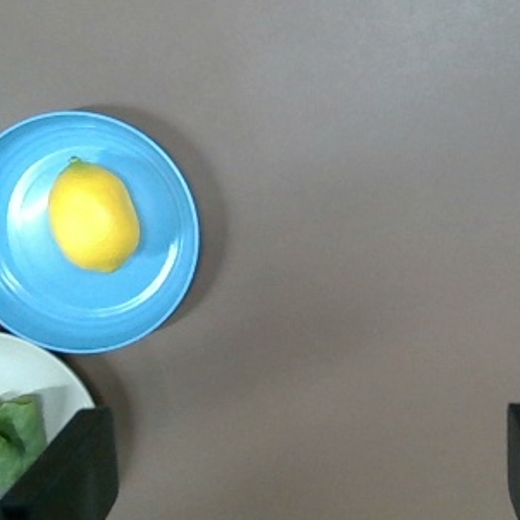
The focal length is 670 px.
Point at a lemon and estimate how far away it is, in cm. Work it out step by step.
Location: (90, 210)
Edge pixels: (54, 183), (133, 252)
Apparent size = √((133 - 54)² + (252 - 183)²) = 105 px
Real size ≈ 7.9 cm
Depth = focal length · real size / apparent size = 670 · 7.9 / 105 = 50.4 cm
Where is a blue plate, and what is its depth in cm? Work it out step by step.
Location: (68, 307)
Edge pixels: (76, 112), (76, 352)
Apparent size = 352 - 112 = 240 px
Real size ≈ 19.8 cm
Depth = focal length · real size / apparent size = 670 · 19.8 / 240 = 55.3 cm
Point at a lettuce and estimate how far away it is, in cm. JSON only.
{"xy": [2, 431], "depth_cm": 56.0}
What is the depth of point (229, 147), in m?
0.55
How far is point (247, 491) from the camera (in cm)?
58.8
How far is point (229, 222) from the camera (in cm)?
56.0
